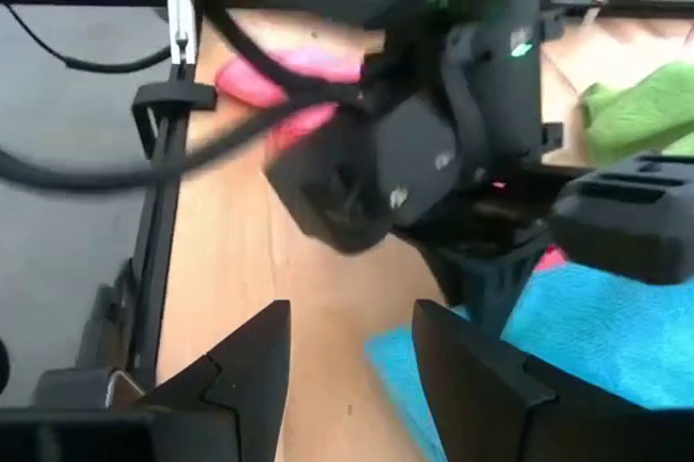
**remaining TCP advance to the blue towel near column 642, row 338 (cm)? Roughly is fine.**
9cm.

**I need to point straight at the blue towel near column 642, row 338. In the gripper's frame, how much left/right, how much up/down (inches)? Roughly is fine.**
Right by 6in, then down by 3in.

